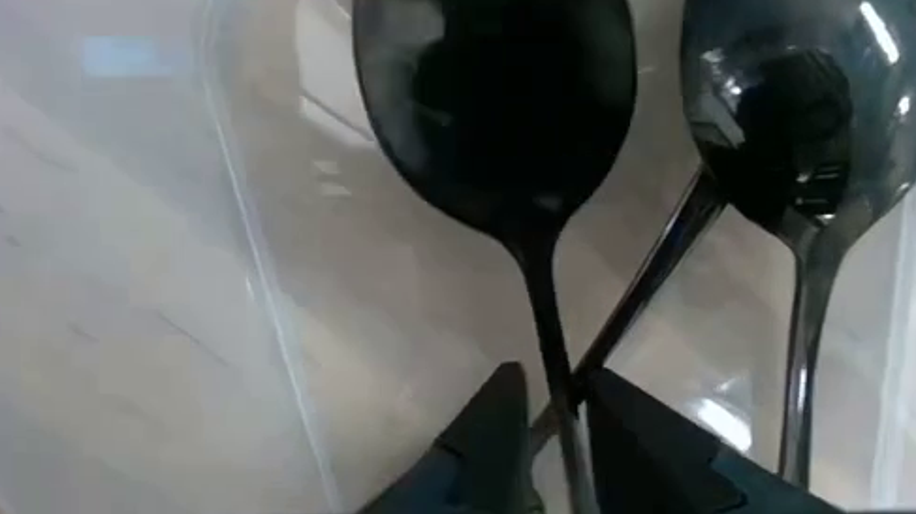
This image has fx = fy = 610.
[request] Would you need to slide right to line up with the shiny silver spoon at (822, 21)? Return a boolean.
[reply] true
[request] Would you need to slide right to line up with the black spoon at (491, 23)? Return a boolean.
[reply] false
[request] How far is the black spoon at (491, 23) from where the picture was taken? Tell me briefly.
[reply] About 3.4 in from the camera.
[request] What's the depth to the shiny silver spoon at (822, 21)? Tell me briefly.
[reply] It's about 3.2 in away.
